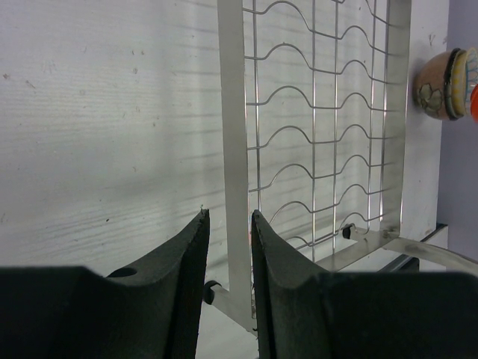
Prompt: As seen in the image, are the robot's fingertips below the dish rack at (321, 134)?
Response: Yes.

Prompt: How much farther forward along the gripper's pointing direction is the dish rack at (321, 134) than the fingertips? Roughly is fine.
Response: Moving straight along its axis, the tool tip reaches the level of the dish rack at (321, 134) after 229 mm.

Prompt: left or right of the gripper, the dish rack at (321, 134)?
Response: With respect to the fingers, the dish rack at (321, 134) is located on the right.

